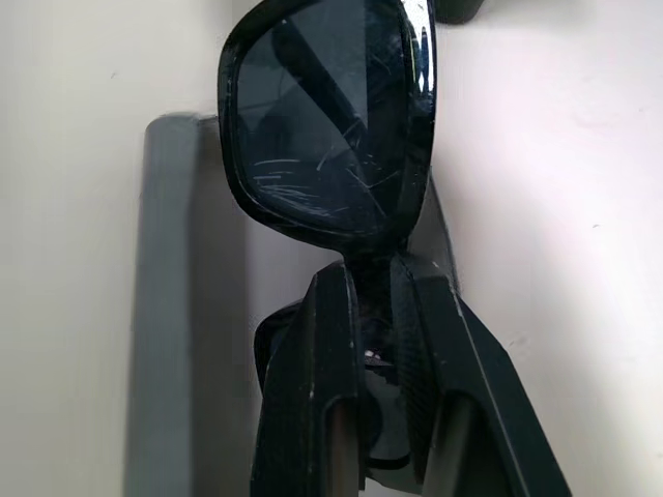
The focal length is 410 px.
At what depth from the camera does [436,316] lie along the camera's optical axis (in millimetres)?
70

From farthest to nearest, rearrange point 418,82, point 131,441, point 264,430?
1. point 131,441
2. point 418,82
3. point 264,430

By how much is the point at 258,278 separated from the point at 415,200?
0.248 feet

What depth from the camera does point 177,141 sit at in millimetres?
166

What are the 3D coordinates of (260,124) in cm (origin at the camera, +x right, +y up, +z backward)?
(-1.6, 2.9, -9.8)

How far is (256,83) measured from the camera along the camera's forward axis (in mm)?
96

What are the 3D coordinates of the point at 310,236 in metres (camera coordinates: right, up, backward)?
(-0.004, 0.002, -0.097)

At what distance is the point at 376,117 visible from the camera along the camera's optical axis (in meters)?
0.090

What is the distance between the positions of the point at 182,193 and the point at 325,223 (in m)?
0.082

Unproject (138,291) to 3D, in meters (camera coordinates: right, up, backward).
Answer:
(-0.064, -0.015, -0.137)

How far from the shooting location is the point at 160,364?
12.7 centimetres

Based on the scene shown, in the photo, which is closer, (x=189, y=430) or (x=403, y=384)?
(x=403, y=384)

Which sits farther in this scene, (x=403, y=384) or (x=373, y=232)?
(x=373, y=232)

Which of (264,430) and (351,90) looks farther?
(351,90)

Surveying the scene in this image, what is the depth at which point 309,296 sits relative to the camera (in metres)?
0.080

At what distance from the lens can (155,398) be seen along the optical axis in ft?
0.404

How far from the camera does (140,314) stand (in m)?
0.133

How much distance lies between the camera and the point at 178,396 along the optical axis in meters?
0.124

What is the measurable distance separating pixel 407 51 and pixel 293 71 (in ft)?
0.086

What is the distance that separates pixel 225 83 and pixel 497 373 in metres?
0.085

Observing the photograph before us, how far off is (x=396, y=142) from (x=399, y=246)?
0.92 inches

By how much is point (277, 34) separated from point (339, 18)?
0.048 feet

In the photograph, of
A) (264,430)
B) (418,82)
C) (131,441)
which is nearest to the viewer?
(264,430)
